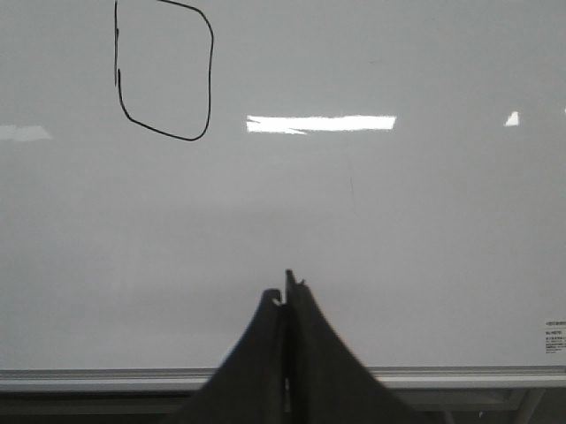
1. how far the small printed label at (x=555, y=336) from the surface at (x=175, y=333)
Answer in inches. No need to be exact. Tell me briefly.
Best guess: 13 inches.
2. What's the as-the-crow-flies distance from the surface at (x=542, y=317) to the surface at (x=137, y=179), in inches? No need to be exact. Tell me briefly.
Straight line: 14 inches.
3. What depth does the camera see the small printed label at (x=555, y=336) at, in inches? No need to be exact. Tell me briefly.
Maybe 15 inches.
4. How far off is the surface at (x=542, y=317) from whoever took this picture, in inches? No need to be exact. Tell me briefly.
Depth: 15 inches.
